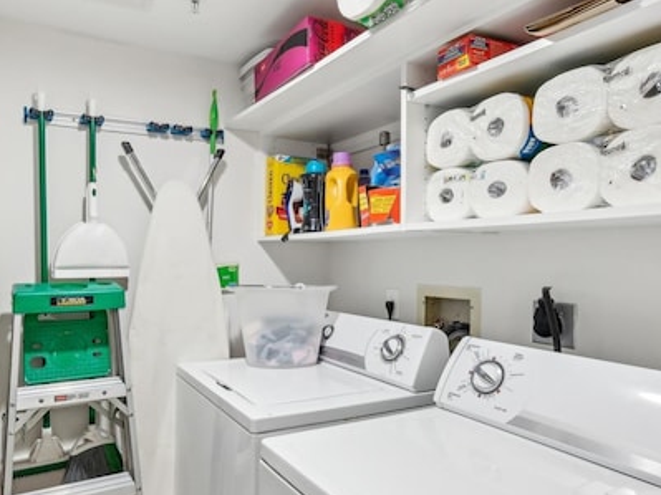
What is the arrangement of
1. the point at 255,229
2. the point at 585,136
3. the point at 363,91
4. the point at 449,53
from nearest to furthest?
1. the point at 585,136
2. the point at 449,53
3. the point at 363,91
4. the point at 255,229

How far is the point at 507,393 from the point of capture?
128 cm

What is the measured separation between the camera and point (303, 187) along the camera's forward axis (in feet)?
6.85

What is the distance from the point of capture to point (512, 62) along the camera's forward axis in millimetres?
1211

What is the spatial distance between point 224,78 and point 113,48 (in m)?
0.51

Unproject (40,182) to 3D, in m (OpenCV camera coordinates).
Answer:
(-1.15, -0.26, 1.71)

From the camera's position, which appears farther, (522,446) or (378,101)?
(378,101)

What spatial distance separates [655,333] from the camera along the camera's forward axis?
4.27 feet

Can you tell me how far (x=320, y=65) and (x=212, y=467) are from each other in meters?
1.37

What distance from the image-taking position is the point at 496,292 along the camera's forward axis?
5.47ft

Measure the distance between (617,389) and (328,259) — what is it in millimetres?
1550

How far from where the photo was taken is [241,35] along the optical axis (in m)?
1.97

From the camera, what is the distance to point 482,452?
111 cm

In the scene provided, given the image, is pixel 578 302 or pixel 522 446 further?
pixel 578 302

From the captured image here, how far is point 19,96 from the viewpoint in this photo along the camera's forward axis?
5.68ft

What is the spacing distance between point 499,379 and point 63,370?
56.5 inches

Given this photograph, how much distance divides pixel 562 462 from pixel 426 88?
101 cm

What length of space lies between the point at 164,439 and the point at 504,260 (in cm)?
144

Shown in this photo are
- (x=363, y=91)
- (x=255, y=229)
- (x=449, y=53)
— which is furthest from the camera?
(x=255, y=229)

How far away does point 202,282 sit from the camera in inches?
77.3

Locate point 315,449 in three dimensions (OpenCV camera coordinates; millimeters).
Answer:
(-40, 475, 1076)

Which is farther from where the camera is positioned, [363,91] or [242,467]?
[363,91]

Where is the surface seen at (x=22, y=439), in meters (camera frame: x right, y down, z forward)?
(-1.21, 0.75, 1.64)
